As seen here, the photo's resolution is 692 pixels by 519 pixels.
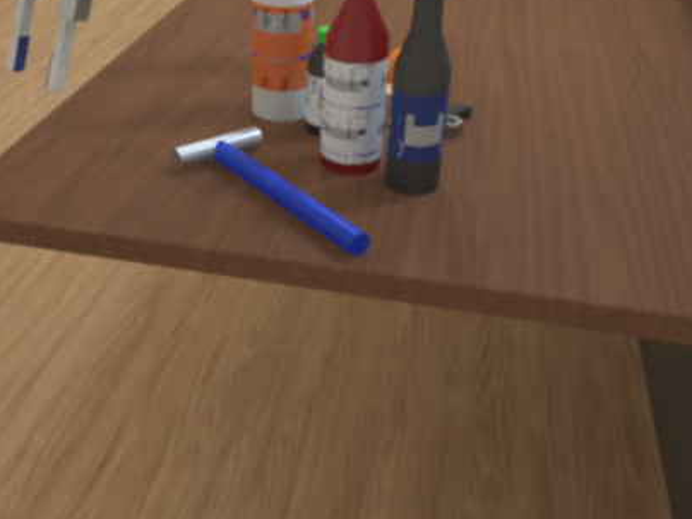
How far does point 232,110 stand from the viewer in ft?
3.779

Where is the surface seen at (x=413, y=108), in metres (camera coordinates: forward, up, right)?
(0.920, 0.156, 0.070)

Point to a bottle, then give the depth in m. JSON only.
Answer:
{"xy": [355, 81], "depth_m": 0.945}

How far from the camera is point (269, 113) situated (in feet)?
3.692

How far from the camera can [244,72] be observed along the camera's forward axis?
1.272m

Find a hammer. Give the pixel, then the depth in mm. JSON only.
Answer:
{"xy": [271, 184], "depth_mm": 933}

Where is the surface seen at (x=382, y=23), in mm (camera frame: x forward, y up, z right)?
(937, 252, 39)

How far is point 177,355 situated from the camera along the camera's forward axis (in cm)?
179.5

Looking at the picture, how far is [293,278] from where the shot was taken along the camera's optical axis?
33.81 inches

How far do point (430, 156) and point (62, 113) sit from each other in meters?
0.496

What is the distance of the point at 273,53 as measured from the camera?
42.56 inches

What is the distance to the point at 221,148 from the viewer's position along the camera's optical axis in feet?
3.276

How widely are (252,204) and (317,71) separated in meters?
0.210

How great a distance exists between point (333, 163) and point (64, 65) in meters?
0.319

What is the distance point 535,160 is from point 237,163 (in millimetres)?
353

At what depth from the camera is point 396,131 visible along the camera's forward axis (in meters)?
0.943
